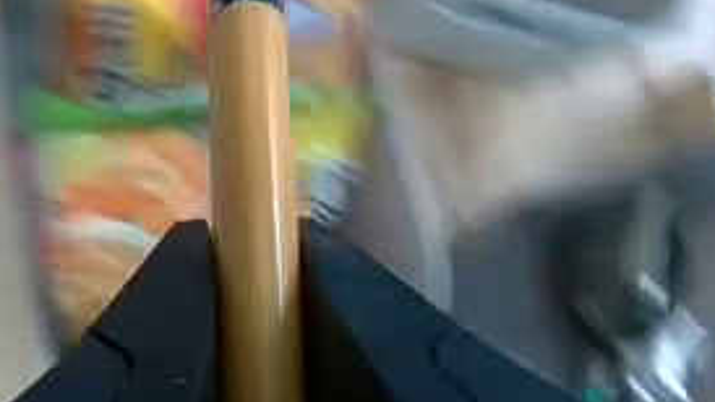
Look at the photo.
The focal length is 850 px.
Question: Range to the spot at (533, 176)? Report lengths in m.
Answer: 0.43 meters or so.

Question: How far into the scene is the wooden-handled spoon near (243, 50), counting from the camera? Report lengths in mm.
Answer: It's roughly 99 millimeters from the lens.

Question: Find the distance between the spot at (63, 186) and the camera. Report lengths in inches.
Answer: The spot at (63, 186) sits about 9 inches away.

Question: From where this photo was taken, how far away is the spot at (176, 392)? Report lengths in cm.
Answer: Its depth is about 6 centimeters.

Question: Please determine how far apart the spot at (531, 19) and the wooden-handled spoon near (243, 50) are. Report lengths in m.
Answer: Somewhere around 0.28 meters.

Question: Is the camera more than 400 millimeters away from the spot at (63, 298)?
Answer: nope

